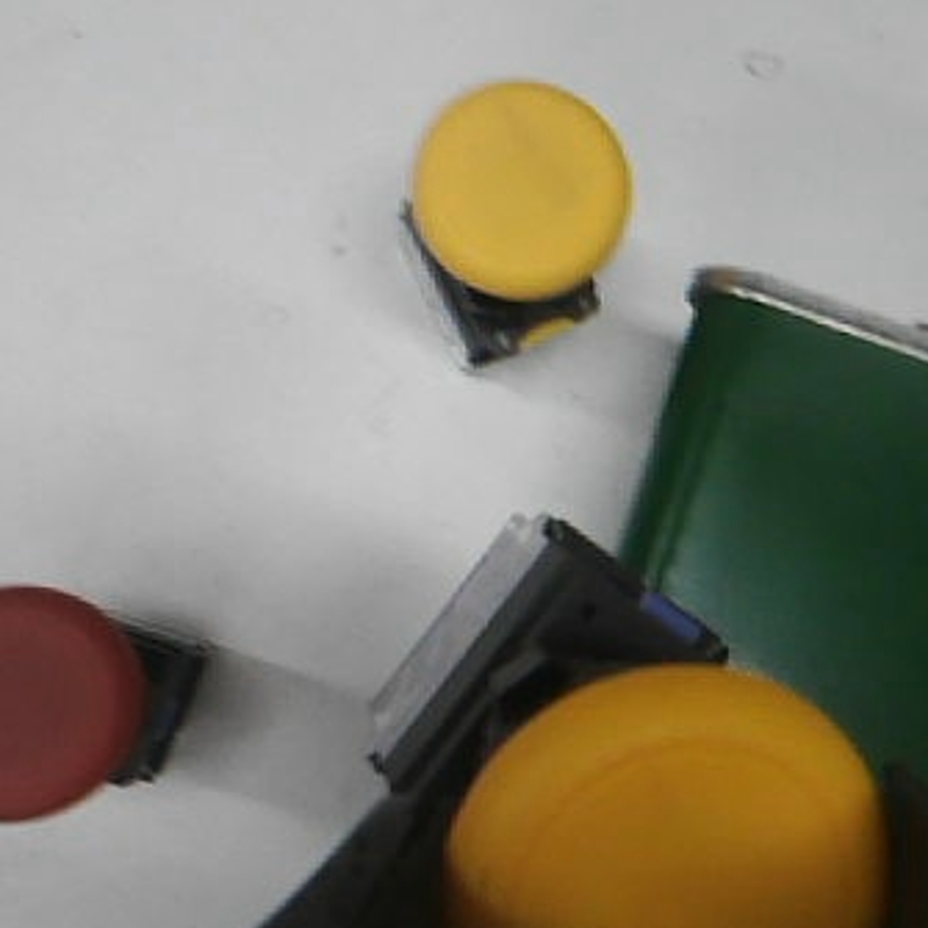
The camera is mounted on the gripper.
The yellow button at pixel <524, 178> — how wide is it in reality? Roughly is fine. 4cm
